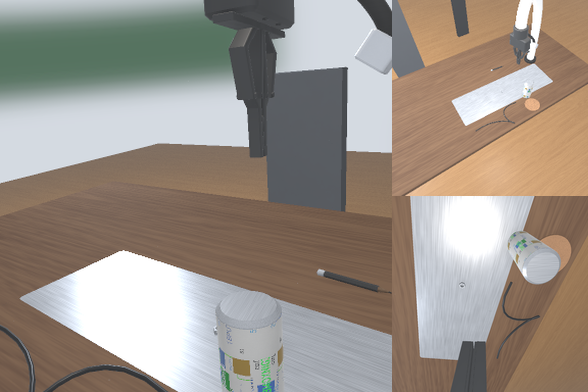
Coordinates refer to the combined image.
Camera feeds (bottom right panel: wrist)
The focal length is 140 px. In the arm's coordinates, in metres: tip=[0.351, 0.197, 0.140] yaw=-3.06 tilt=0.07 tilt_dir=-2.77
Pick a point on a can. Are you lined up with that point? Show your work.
Can: at (533, 258)
Spot straight below the gripper: (477, 253)
Offset right in the image ~ 0.075 m
Offset up in the image ~ 0.035 m, ignoring height (the point only appears below the landing spot because of the viewpoint)
Image right, in the arm's axes = (cos(yaw), sin(yaw)) = (cos(-3.06), sin(-3.06)) = (-0.997, -0.082)
Image up, in the arm's axes = (-sin(yaw), cos(yaw)) = (0.082, -0.997)
Move = offset right * image right + offset up * image up = 0.075 * (-0.997, -0.082) + 0.035 * (0.082, -0.997) = (-0.072, -0.041) m
Target = tip + move = (0.351, 0.197) + (-0.072, -0.041) = (0.279, 0.156) m
Length of the move = sqrt((-0.072)**2 + (-0.041)**2) = 0.083 m
Lined up (within 0.02 m)? 0.083 >= 0.02, so no
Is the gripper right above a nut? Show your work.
Nut: at (461, 286)
Spot straight below the gripper: (477, 253)
Offset right in the image ~ -0.041 m
Offset up in the image ~ -0.082 m
Image right, in the arm's axes = (cos(yaw), sin(yaw)) = (cos(-3.06), sin(-3.06)) = (-0.997, -0.082)
Image up, in the arm's axes = (-sin(yaw), cos(yaw)) = (0.082, -0.997)
Move = offset right * image right + offset up * image up = -0.041 * (-0.997, -0.082) + (-0.082) * (0.082, -0.997) = (0.034, 0.085) m
Target = tip + move = (0.351, 0.197) + (0.034, 0.085) = (0.385, 0.282) m
Length of the move = sqrt(0.034**2 + 0.085**2) = 0.092 m
Lined up (within 0.02 m)? 0.092 >= 0.02, so no
